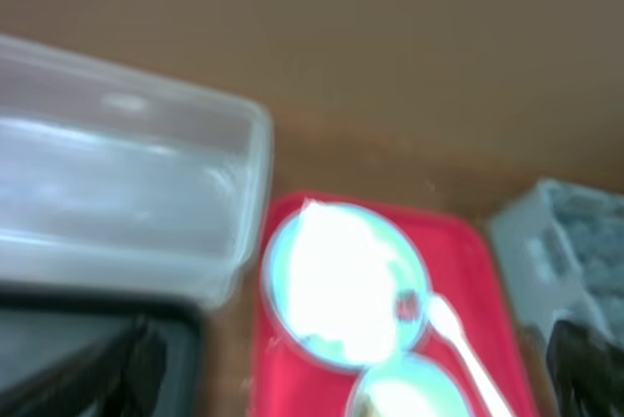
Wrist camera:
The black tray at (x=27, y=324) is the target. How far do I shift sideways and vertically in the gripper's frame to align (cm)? The in-plane displacement from the gripper axis to the black tray at (x=27, y=324) amounts to 26.0 centimeters to the left and 15.7 centimeters down.
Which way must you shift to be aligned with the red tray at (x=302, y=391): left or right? Looks like left.
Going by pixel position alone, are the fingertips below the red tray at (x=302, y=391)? No.
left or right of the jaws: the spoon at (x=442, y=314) right
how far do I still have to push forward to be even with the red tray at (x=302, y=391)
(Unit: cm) Around 17.7 centimeters forward.
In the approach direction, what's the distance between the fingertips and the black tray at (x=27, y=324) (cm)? Looks like 16.5 centimeters.
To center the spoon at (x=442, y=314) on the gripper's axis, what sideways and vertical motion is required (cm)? The in-plane displacement from the gripper axis to the spoon at (x=442, y=314) amounts to 9.8 centimeters to the right and 24.9 centimeters down.
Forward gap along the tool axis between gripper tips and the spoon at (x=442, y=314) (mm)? Roughly 280 millimeters ahead of the tips.
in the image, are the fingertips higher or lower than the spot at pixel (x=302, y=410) The fingertips are higher in the image.
